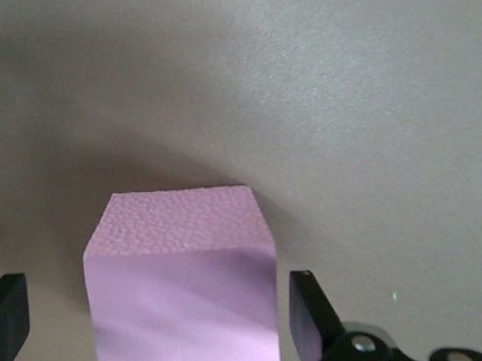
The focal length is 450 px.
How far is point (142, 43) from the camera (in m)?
0.18
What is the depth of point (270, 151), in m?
0.19
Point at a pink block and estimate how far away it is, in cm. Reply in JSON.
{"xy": [180, 262], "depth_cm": 13.1}
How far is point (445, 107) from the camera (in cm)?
18.5
